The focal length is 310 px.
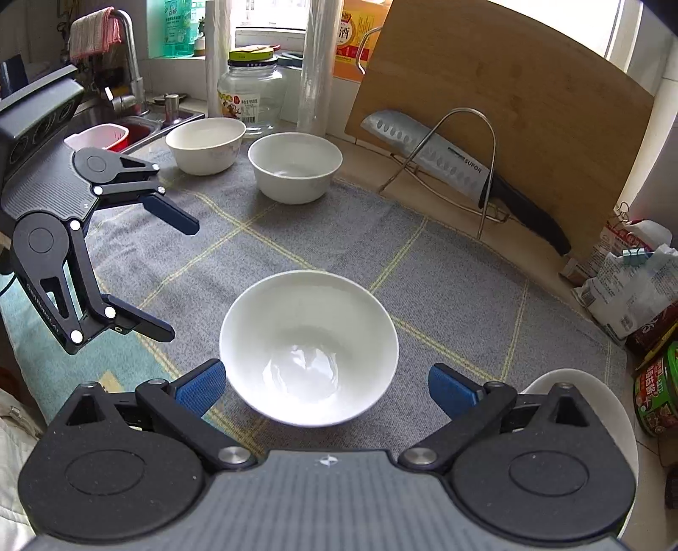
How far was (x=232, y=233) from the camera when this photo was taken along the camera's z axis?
319mm

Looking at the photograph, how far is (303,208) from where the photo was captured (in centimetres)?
35.5

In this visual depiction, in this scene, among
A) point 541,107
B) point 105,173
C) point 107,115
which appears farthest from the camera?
point 107,115

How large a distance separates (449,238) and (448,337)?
139 millimetres

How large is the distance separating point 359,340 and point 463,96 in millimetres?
306

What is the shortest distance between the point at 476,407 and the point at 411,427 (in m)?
0.156

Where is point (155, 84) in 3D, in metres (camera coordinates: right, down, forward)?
(-0.470, -0.558, 0.632)

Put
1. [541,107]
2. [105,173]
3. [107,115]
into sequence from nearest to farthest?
[105,173] < [541,107] < [107,115]

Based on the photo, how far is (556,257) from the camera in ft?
1.218

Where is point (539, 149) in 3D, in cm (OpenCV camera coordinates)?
(24.0, -15.9, 27.3)

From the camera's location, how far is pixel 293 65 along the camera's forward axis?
450 mm

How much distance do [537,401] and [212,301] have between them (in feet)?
0.824

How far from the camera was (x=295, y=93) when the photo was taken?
0.474 m

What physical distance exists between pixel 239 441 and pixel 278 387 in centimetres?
5.2

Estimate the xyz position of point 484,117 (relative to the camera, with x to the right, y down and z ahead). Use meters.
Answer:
(0.166, -0.181, 0.266)

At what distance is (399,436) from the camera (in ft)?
0.679

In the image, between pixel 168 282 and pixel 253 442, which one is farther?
pixel 168 282

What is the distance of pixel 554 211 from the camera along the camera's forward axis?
0.290m

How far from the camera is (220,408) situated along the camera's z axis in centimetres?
20.5

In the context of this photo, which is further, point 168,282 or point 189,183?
point 189,183

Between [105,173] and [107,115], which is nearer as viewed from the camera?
[105,173]

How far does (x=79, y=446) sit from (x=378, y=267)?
28.9 centimetres

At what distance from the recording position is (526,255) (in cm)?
36.0
